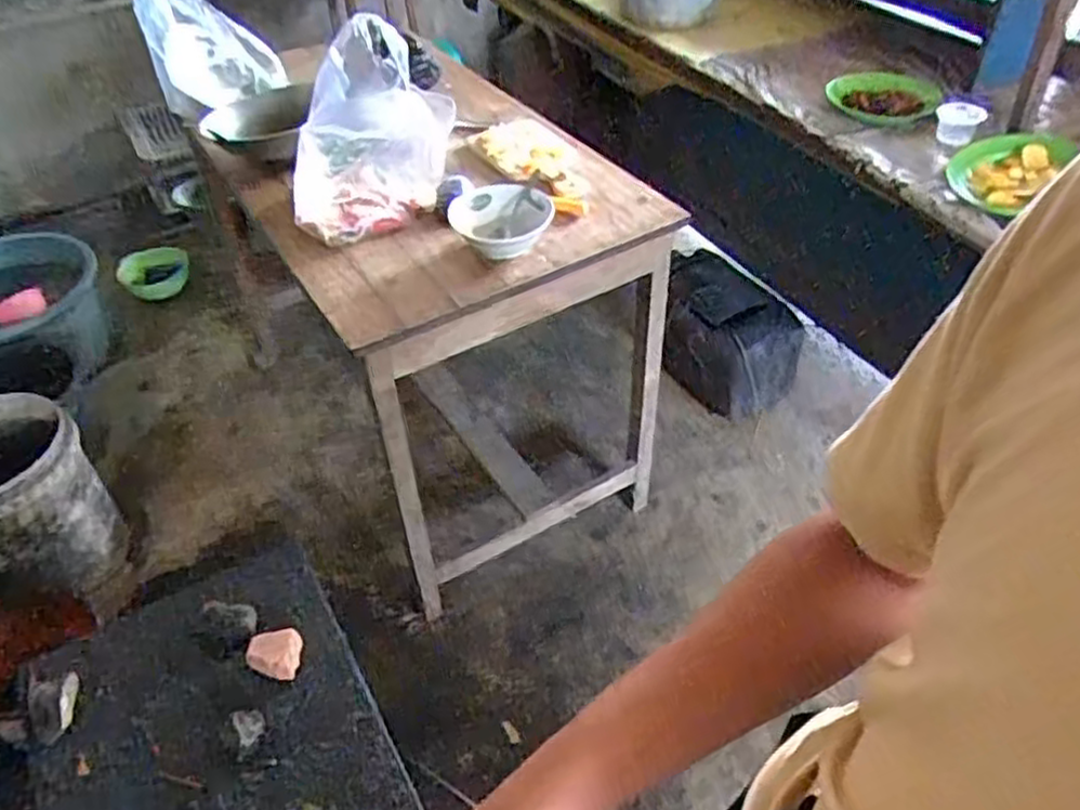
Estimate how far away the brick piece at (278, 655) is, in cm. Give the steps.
Endpoints: (245, 653), (302, 653)
True size ≈ 7.5 cm
Size in pixels = 302 - 245 = 57 px
Focal length ≈ 800 px
Depth = focal length · true size / size in pixels = 800 · 7.5 / 57 = 105.3 cm
